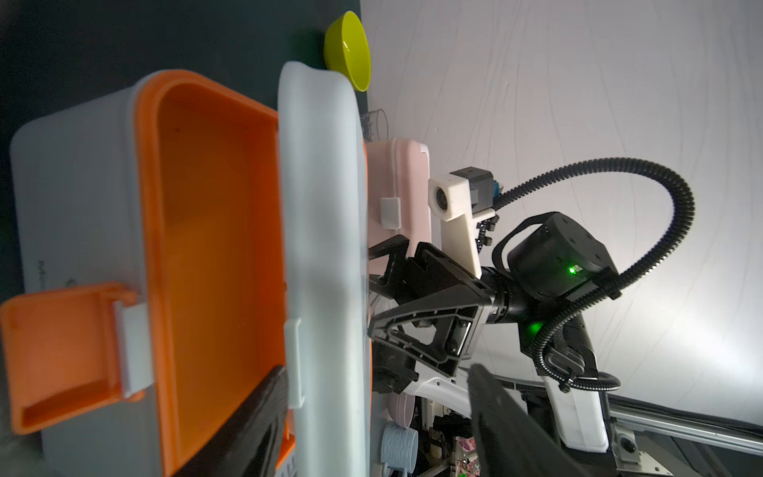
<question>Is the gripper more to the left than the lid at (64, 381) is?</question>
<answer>No</answer>
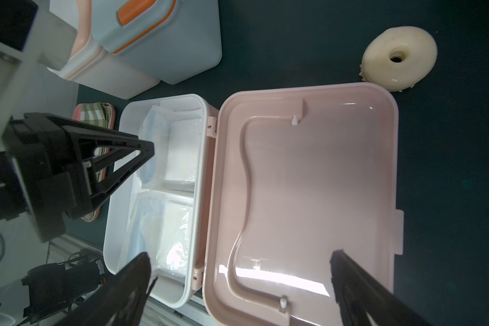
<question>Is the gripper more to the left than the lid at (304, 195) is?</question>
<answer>Yes</answer>
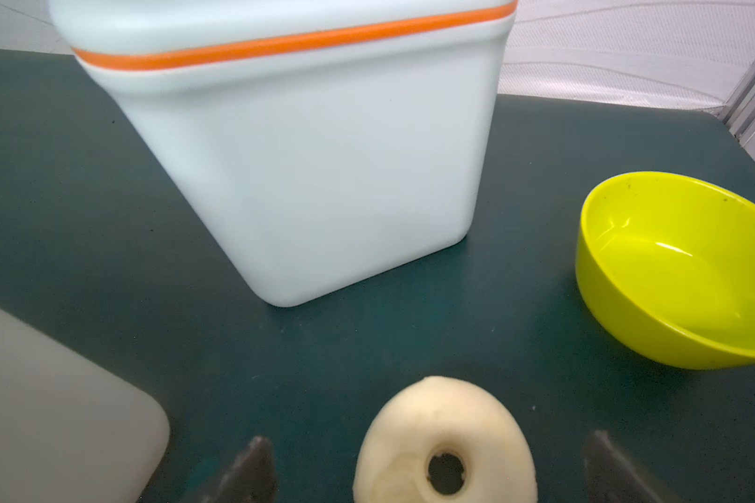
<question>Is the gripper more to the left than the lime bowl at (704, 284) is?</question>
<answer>Yes</answer>
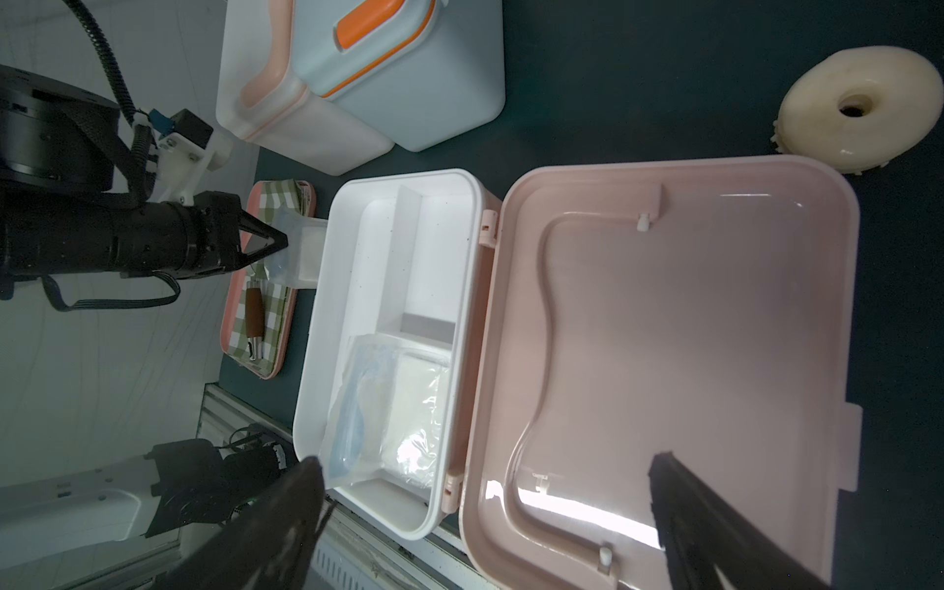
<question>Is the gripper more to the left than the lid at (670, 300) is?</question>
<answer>Yes</answer>
